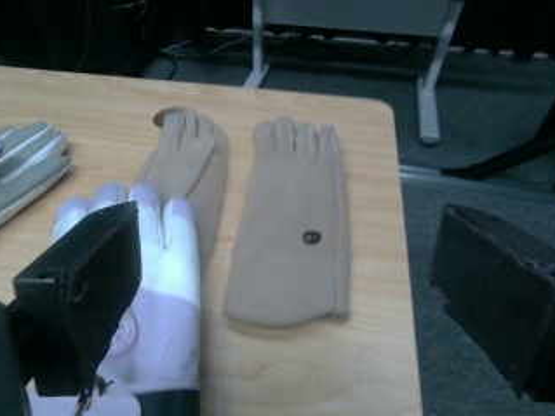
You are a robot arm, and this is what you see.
### If an object at the centre and the white-backed lavender glove seen at (159, 286) were listed from left to right, would the white-backed lavender glove seen at (159, 286) be listed before or after the centre object?
Before

### If the wrist rolled 180 degrees so the camera is upside down, would the flat tan glove seen at (298, 234) show up to the right or left of the white-backed lavender glove seen at (159, 286)?
Left

